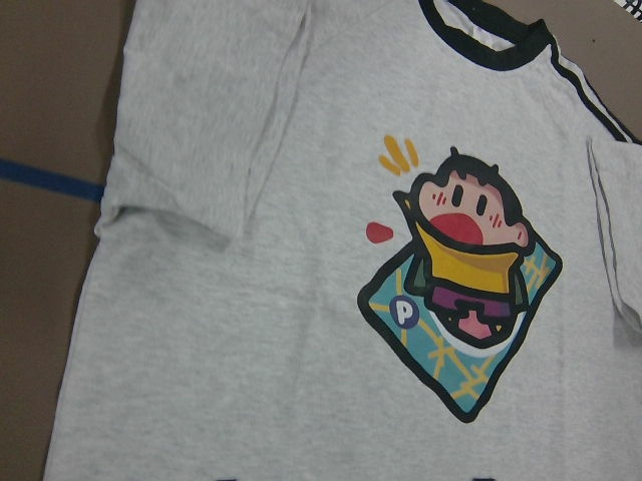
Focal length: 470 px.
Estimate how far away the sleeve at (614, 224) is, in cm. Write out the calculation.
True size ≈ 15.5 cm
Edges: (614, 141), (614, 305)
Size in the image = 305 − 141 = 164 px
Depth = focal length × true size / size in the image = 470 × 15.5 / 164 = 44.4 cm
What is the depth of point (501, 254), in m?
0.372
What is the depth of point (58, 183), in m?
0.243
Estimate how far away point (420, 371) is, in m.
0.325
